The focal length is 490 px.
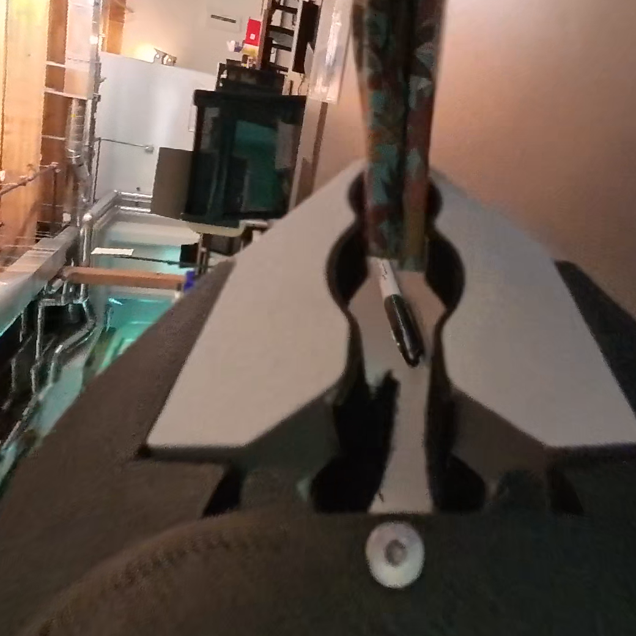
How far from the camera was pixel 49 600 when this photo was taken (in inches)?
2.45

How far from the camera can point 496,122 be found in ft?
0.684

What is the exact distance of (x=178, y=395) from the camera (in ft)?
0.257

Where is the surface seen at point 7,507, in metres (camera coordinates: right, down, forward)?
(-0.034, 0.020, 0.070)

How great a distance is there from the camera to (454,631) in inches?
1.98

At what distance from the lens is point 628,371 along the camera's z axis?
2.76 inches

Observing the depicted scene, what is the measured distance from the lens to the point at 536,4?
0.177m

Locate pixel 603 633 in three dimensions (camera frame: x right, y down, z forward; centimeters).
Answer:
(2.7, 2.8, 4.8)

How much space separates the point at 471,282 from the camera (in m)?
0.088

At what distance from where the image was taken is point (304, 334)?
3.29 inches

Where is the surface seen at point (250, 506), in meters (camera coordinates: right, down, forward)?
(-0.006, 0.020, 0.065)

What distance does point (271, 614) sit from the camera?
5.4 centimetres
